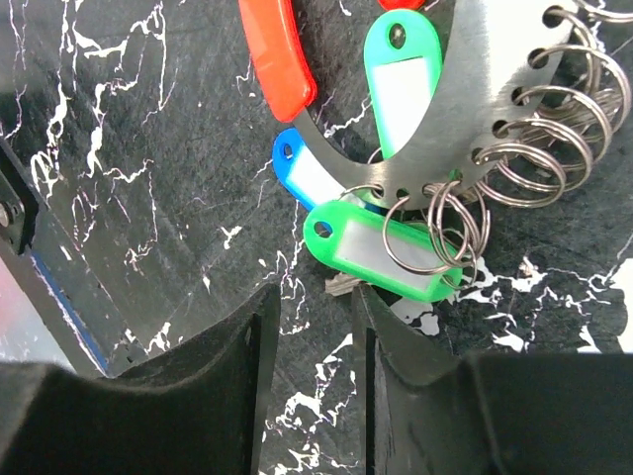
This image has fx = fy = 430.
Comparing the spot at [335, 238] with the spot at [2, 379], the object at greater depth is the spot at [335, 238].
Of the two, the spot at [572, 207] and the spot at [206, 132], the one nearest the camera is the spot at [572, 207].
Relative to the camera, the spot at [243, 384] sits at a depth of 10.0 centimeters.
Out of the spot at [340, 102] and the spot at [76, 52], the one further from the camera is the spot at [76, 52].
